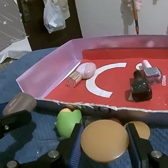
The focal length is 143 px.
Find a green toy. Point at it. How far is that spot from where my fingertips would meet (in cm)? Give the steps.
Where the fingertips would meet: at (104, 130), depth ≈ 12.9 cm
Green toy: at (68, 119), depth ≈ 19.3 cm
Ahead = object depth - fingertip depth = 19.3 - 12.9 = 6.4 cm
Right of the fingertips ≈ -5.0 cm
Down from the fingertips ≈ 0.3 cm
Total distance = sqrt(ahead^2 + right^2 + down^2) = sqrt(6.4^2 + (-5.0)^2 + 0.3^2) = 8.1 cm
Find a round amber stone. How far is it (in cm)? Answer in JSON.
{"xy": [104, 140], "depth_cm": 10.4}
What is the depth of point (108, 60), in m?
0.386
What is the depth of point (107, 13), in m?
1.389
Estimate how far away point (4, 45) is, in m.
0.706
